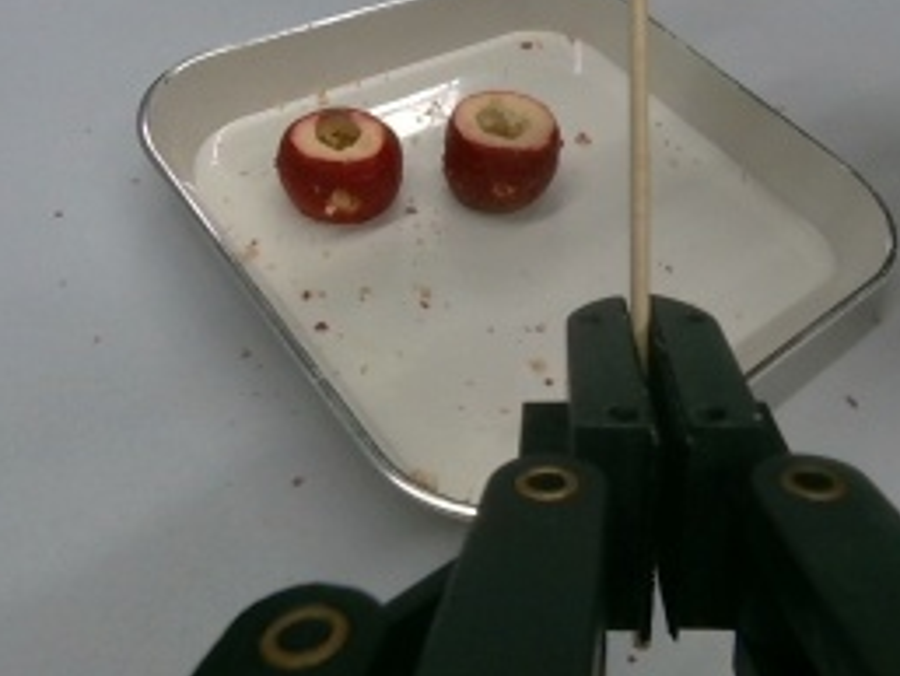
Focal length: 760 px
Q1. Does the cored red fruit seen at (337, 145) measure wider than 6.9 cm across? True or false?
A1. false

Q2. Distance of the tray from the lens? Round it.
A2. Roughly 17 cm from the viewpoint.

